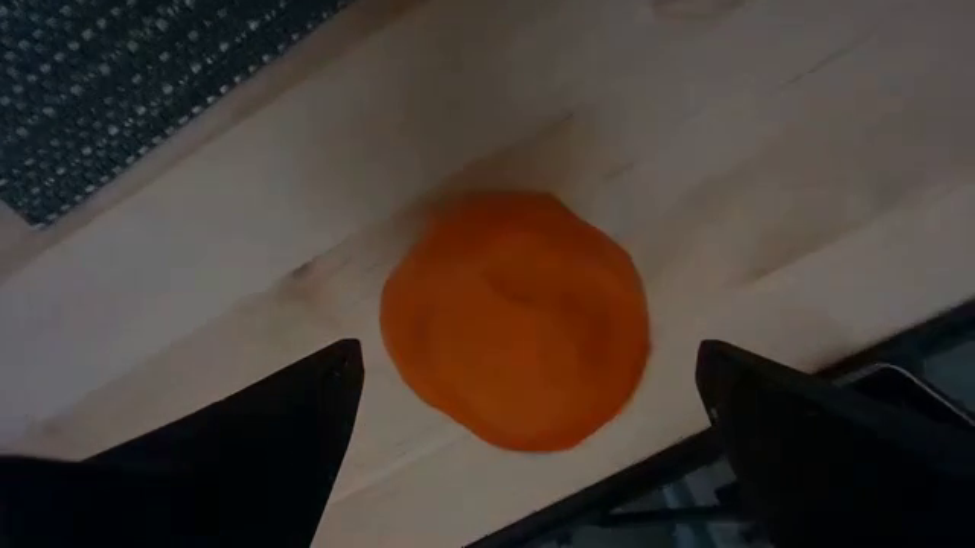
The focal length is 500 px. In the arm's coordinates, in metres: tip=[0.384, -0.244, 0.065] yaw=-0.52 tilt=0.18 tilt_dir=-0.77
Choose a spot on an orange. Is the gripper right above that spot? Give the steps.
Orange: at (517, 318)
Where the gripper would land: (531, 354)
Gap right in the picture ≈ -0.003 m
Gap up in the picture ≈ 0.009 m
Picture right, in the arm's axes = (cos(yaw), sin(yaw)) = (cos(-0.52), sin(-0.52)) = (0.868, -0.497)
Picture up, in the arm's axes = (-sin(yaw), cos(yaw)) = (0.497, 0.868)
Move = gap right × picture right + gap up × picture up = -0.003 × (0.868, -0.497) + 0.009 × (0.497, 0.868) = (0.002, 0.009) m
Target = tip + move = (0.384, -0.244) + (0.002, 0.009) = (0.386, -0.235) m
Length of the move = √(0.002² + 0.009²) = 0.009 m
Lined up (within 0.02 m)? 0.009 < 0.02, so yes
